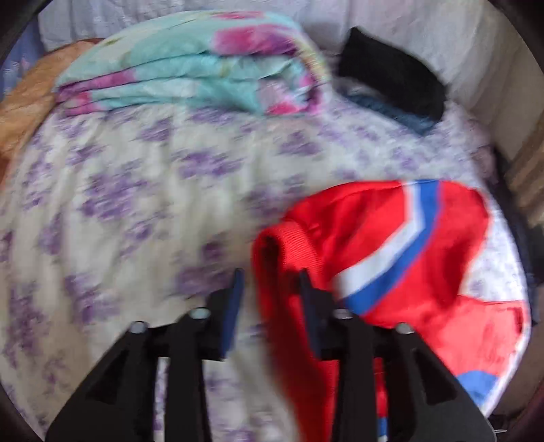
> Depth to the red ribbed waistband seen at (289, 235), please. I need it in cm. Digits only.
13.3
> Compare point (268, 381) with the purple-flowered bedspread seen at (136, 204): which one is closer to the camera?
point (268, 381)
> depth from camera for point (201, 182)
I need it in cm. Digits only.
19.7
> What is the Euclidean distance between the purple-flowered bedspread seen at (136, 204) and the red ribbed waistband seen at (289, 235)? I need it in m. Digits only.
0.145
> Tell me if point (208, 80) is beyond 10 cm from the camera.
Yes
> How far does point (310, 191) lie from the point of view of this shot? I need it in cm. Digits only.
21.9
